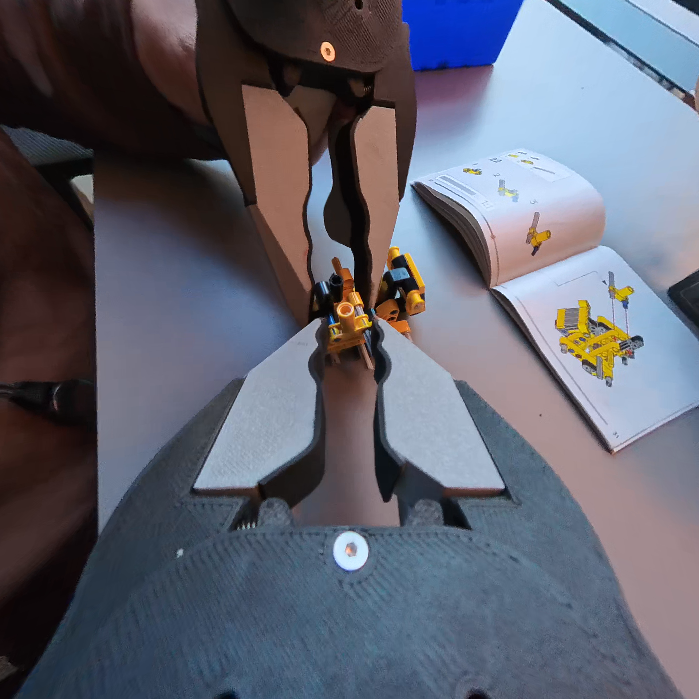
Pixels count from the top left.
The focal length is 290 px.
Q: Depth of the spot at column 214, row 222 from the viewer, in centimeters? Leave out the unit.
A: 22.7
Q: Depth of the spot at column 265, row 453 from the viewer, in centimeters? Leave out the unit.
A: 7.1
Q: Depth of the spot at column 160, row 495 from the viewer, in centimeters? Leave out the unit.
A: 6.2
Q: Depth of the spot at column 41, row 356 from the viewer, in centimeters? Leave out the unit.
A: 19.2
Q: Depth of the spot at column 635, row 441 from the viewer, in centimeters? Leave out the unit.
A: 16.8
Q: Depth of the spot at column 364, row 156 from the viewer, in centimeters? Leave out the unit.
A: 13.8
